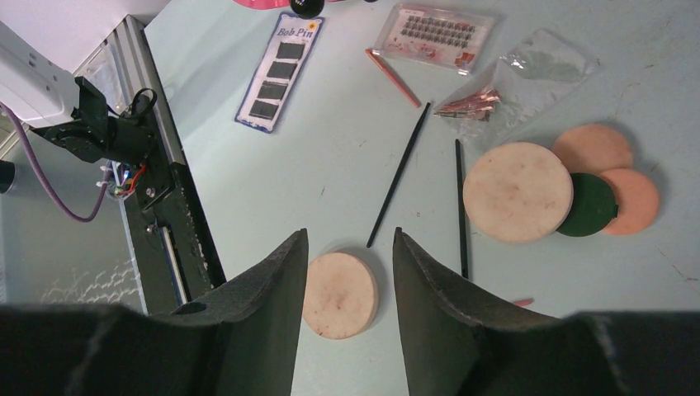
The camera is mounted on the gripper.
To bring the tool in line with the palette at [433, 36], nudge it right.
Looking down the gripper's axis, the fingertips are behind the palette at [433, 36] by 30.2 cm.
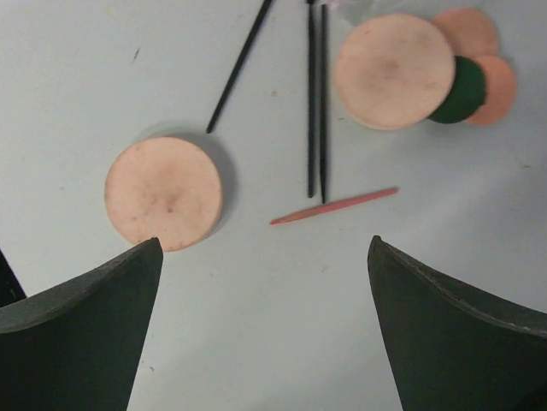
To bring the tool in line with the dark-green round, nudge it right.
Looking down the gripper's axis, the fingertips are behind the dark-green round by 15.6 cm.
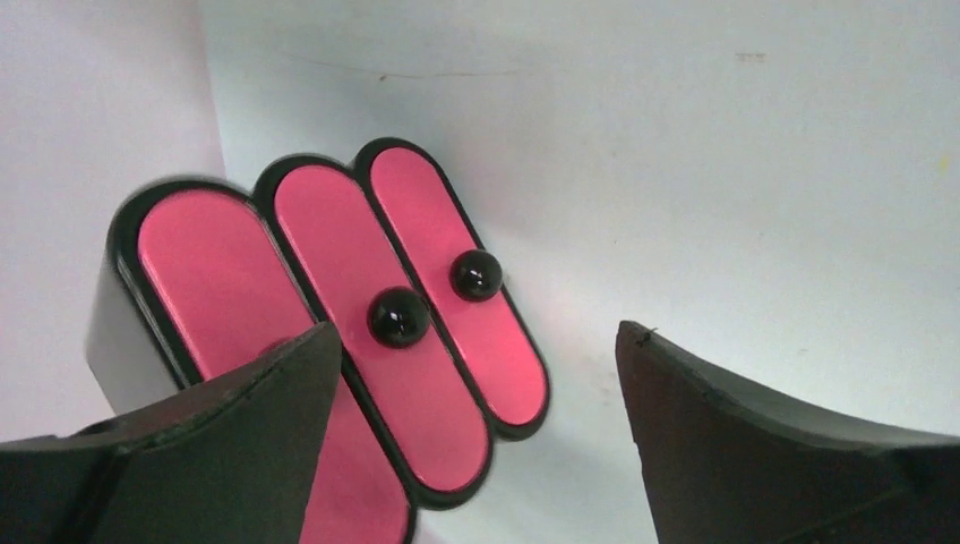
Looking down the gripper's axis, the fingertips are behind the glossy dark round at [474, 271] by 9.3 cm.
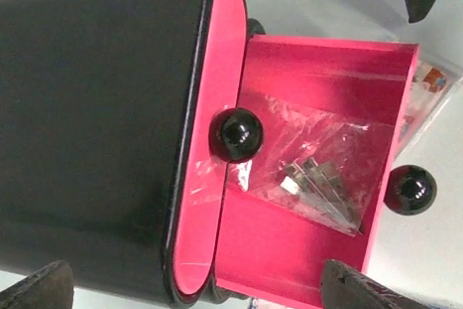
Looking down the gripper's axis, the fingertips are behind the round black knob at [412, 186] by 9.0 cm.
